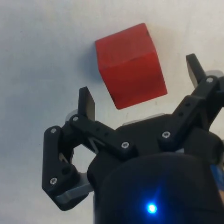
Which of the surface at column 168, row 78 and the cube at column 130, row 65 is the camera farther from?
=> The surface at column 168, row 78
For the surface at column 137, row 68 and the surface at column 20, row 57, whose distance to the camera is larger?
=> The surface at column 20, row 57
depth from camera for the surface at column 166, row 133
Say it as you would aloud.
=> Fourteen centimetres
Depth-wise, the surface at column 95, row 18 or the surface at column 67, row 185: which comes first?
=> The surface at column 67, row 185
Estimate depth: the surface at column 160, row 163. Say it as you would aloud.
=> Twelve centimetres
